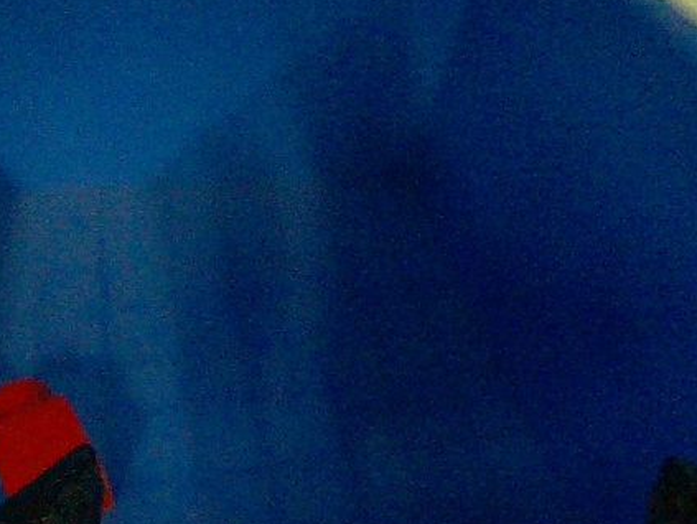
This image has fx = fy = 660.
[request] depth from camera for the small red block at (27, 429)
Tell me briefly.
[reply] Looking through the camera, the small red block at (27, 429) is about 8.8 in away.
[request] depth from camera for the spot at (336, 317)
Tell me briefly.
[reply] Looking through the camera, the spot at (336, 317) is about 13.5 in away.
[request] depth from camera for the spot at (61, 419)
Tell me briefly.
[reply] Looking through the camera, the spot at (61, 419) is about 8.9 in away.
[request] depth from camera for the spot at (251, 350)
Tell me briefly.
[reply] Looking through the camera, the spot at (251, 350) is about 12.5 in away.
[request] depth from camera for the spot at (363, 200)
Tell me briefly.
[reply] Looking through the camera, the spot at (363, 200) is about 16.0 in away.
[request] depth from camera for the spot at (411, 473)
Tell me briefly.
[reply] Looking through the camera, the spot at (411, 473) is about 11.2 in away.
